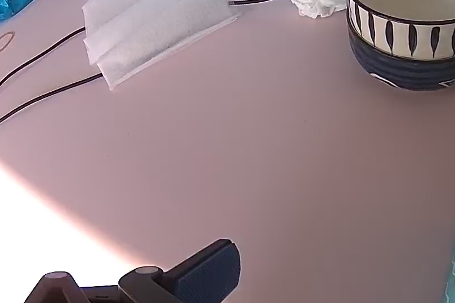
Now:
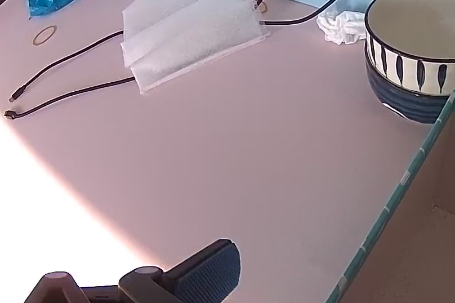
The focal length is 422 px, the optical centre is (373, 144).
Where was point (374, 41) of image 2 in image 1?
[359, 9]
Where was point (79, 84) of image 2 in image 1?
[44, 88]
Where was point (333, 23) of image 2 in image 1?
out of view
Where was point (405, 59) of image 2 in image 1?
[395, 25]
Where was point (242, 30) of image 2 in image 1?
[212, 12]
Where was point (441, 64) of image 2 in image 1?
[434, 26]
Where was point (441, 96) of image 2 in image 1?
[433, 60]
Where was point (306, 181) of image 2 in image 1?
[299, 162]
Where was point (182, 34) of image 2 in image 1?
[148, 23]
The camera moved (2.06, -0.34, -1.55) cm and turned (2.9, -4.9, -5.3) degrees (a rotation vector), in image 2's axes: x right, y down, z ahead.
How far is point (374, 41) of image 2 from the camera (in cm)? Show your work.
In image 1: (359, 9)
Lens distortion: too large to triangulate
Depth by eye ≈ 27.8 cm
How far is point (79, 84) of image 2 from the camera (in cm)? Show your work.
In image 1: (44, 88)
Lens distortion: too large to triangulate
Depth by eye ≈ 37.1 cm
